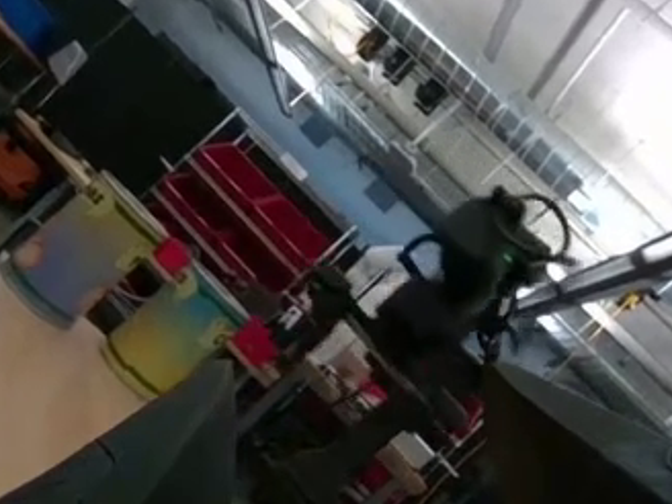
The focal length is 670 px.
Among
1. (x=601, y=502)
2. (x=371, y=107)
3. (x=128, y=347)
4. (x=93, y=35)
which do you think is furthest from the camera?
(x=371, y=107)

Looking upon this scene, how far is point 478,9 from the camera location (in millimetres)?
4008

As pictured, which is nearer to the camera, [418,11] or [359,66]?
[418,11]

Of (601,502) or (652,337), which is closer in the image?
(601,502)

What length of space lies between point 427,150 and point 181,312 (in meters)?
4.482

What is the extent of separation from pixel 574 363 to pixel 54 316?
15.016ft

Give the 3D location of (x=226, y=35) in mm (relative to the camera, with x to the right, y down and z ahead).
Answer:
(-837, -1635, 5066)

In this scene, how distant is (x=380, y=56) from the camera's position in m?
4.866

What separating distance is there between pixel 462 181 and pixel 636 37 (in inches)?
65.28

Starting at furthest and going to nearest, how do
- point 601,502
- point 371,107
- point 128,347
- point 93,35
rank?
point 371,107 > point 93,35 > point 128,347 > point 601,502

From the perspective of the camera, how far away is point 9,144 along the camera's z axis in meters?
4.184

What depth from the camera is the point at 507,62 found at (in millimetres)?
4156

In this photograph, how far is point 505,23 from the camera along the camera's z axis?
3.925 meters

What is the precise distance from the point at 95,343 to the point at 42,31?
3955mm

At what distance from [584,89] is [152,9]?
10.312 feet

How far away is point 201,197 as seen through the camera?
4.440 meters

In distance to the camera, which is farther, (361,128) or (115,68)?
(361,128)

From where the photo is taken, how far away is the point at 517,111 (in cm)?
406.6

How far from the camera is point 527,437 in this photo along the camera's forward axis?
0.296 ft

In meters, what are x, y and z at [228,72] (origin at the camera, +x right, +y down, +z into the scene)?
(-0.817, -1.349, 5.034)

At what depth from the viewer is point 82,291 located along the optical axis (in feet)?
1.423

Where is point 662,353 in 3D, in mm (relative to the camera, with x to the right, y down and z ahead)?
(2190, 684, 4501)

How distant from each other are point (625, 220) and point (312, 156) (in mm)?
2207
